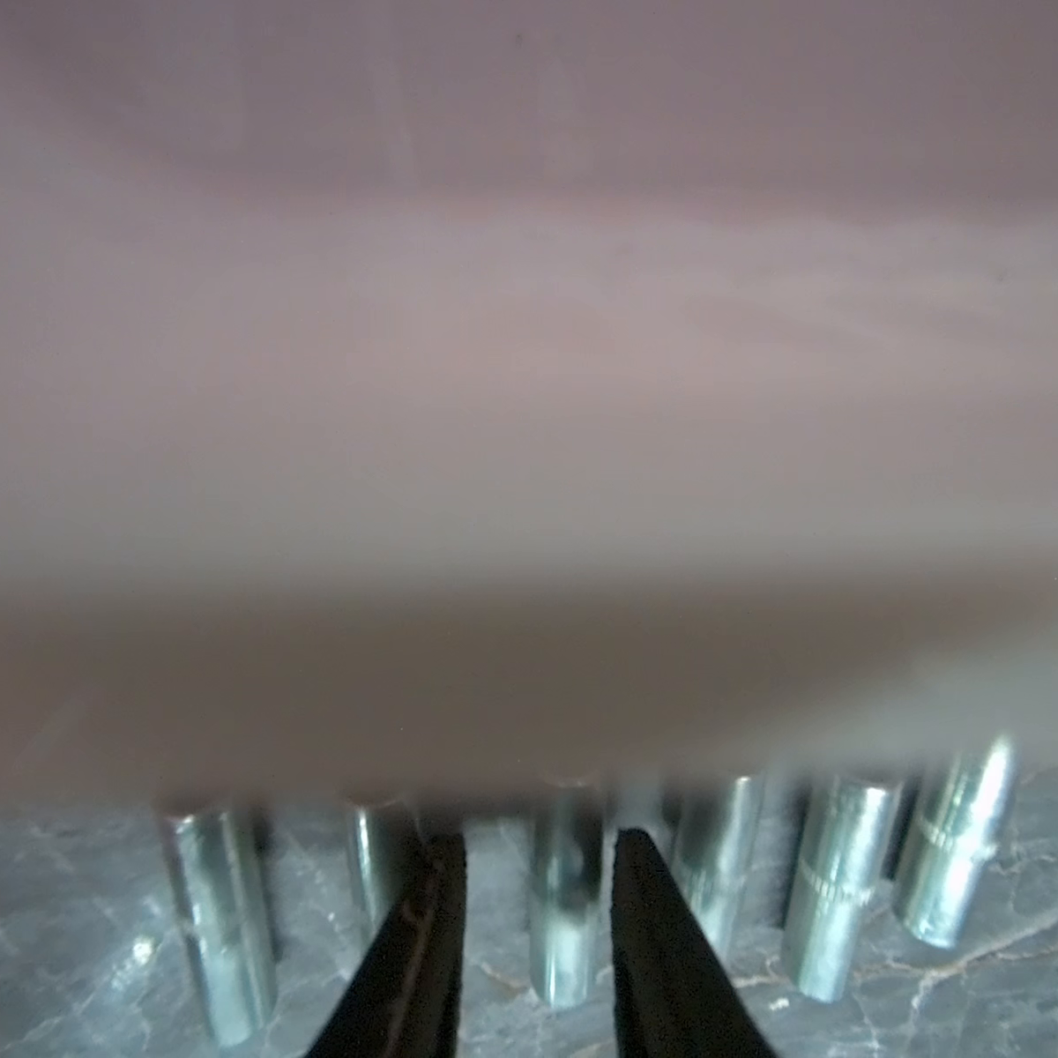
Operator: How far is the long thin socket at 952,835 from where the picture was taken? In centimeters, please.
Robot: 9.8 centimeters
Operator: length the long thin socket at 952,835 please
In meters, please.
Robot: 0.035 meters
